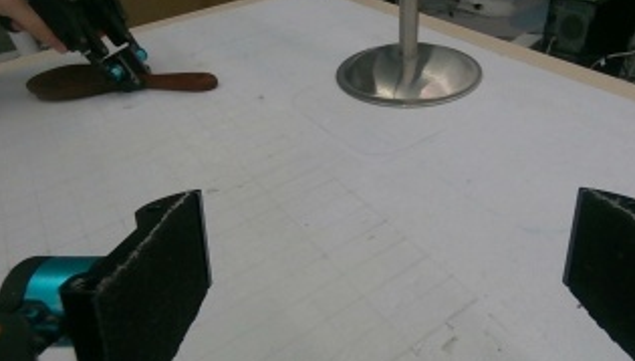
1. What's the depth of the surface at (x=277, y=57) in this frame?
51.8 centimetres
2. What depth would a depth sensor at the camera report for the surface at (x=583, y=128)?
34.0 centimetres
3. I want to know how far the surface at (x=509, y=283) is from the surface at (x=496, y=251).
2.4 centimetres
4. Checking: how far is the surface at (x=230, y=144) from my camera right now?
37.5 centimetres
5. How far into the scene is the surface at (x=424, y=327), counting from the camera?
21.6 centimetres
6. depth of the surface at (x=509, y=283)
23.1 centimetres
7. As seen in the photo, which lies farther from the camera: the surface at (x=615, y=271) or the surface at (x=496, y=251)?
The surface at (x=496, y=251)
